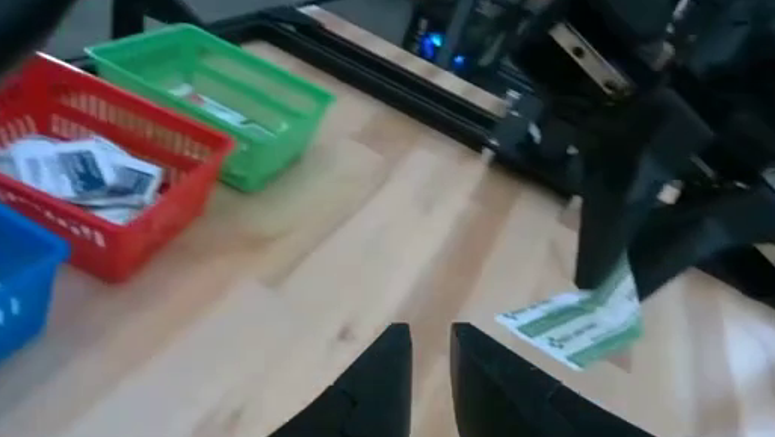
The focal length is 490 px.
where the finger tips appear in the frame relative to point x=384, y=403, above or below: above
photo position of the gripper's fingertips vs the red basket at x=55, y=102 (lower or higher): lower
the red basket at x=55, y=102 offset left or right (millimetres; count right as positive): -240
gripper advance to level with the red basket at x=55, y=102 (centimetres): 25
